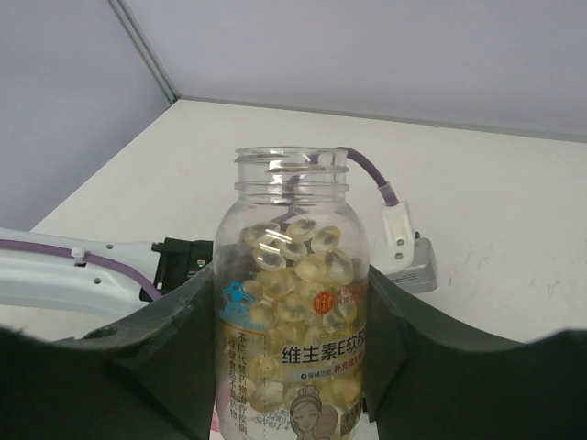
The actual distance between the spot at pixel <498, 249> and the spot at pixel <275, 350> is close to 0.42 m.
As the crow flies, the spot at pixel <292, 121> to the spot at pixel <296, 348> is 0.70 m.
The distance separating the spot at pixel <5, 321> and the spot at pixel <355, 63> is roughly 0.75 m.
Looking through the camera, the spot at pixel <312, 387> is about 0.10 m away.
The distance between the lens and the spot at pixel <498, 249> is 0.44 m.
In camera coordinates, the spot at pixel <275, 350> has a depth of 0.10 m.
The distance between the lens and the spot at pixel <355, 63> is 0.64 m.
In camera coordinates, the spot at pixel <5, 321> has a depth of 0.60 m.
